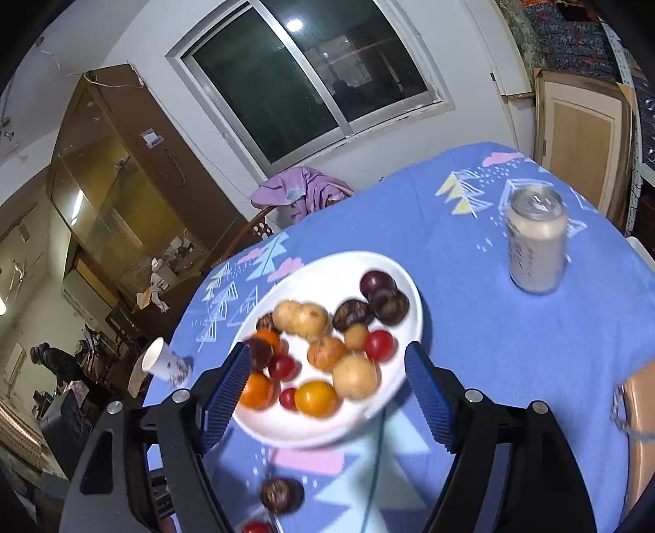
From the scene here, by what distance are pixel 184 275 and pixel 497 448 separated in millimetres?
1417

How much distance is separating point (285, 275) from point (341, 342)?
24.3cm

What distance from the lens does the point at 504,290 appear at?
0.709 ft

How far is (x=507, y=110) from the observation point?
836 mm

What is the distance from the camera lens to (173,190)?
3.403ft

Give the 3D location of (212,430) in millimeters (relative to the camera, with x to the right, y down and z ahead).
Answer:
(-39, 50, 67)

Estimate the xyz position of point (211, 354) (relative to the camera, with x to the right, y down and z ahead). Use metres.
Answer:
(-0.217, 0.138, 0.417)

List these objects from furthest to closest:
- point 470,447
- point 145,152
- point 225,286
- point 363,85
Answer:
point 363,85, point 145,152, point 225,286, point 470,447

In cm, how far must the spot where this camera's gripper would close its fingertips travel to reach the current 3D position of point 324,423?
13.1

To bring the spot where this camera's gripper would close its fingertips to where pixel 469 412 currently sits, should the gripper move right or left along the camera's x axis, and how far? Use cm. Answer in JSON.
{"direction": "right", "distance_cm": 4.5}

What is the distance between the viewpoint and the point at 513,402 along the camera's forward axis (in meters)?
0.143

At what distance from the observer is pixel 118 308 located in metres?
1.406

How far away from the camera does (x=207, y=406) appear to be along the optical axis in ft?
0.226

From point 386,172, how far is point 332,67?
0.667 metres

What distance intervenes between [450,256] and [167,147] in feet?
4.712

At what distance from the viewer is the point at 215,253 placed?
3.947 feet

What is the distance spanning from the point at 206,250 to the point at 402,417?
125.5 centimetres

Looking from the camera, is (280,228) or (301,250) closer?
(301,250)

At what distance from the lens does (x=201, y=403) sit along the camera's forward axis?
7.0 centimetres

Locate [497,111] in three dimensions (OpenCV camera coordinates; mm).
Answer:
(869, -868, 867)

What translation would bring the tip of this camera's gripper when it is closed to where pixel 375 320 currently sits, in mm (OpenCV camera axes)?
(49, 8, 144)

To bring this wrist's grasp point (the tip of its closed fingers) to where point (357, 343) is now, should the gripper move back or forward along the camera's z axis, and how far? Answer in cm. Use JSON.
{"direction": "forward", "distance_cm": 11.2}

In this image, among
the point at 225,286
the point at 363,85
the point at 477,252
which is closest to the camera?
the point at 477,252

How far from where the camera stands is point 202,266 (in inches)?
43.81

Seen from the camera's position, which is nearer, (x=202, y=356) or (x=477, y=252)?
(x=477, y=252)

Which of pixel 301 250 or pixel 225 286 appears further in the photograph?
pixel 225 286

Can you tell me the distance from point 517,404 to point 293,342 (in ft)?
0.864
